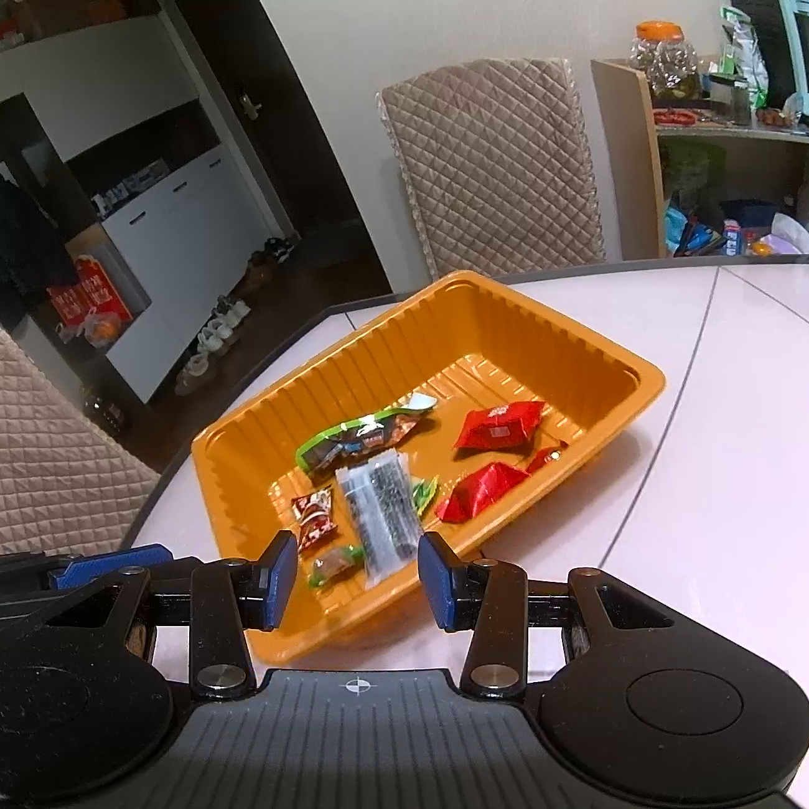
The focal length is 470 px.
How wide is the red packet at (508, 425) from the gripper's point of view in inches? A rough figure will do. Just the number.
1

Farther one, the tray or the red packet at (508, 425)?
tray

